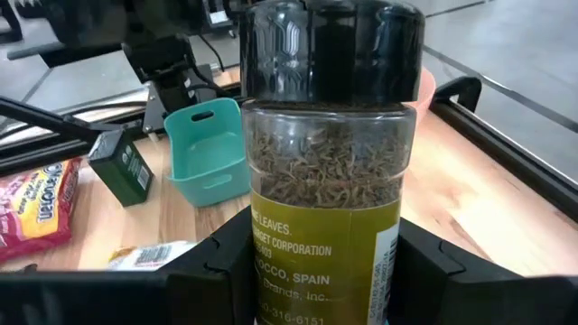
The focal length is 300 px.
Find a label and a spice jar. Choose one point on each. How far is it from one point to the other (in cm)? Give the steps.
Label: at (271, 244), depth ~ 6.8 cm
Spice jar: at (325, 153), depth ~ 5.9 cm
Difference across the image ~ 2.4 cm
Depth difference = 6.8 - 5.9 = 0.9 cm
Straight-line distance = sqrt(difference across the image**2 + depth difference**2) = sqrt(2.4**2 + 0.9**2) = 2.6 cm
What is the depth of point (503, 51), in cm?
240.5
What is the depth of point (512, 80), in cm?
206.7
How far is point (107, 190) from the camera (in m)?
0.411
